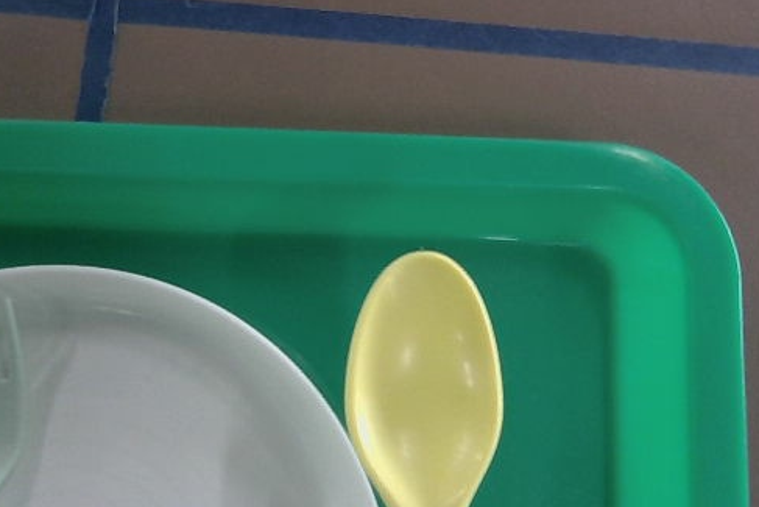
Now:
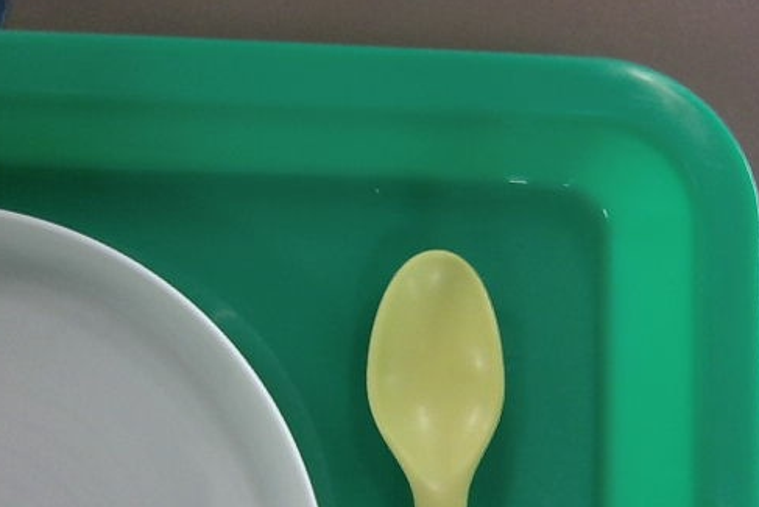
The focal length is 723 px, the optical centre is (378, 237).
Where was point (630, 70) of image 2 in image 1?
[631, 153]
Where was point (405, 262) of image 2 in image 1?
moved
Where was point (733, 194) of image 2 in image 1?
[716, 253]
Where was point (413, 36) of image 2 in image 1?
[448, 118]
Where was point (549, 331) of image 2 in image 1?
[566, 365]
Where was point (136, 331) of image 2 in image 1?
[226, 368]
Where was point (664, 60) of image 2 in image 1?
[657, 137]
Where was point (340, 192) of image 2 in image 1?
[390, 250]
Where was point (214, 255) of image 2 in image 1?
[284, 303]
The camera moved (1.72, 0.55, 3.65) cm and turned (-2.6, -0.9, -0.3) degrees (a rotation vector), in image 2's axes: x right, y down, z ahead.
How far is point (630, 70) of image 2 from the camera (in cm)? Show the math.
In image 1: (631, 153)
Lens distortion: small
With the camera's turn undone = (631, 153) rotated by (2.6, 0.9, 0.3) degrees = (646, 120)
Shift in y = 120 - 70 = 50 px
Pixels from centre = 120 - 237 = -117 px
Depth = (focal length · move down - pixels from centre · move ahead) / shift = (723 · 0.55 - (-117) · 3.65) / 50 = (397.65 - (-427.05)) / 50 = 824.7 / 50 = 16.5 cm
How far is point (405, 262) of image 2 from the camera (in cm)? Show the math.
In image 1: it moved, so can't triangulate
Depth by eye ≈ 18.5 cm
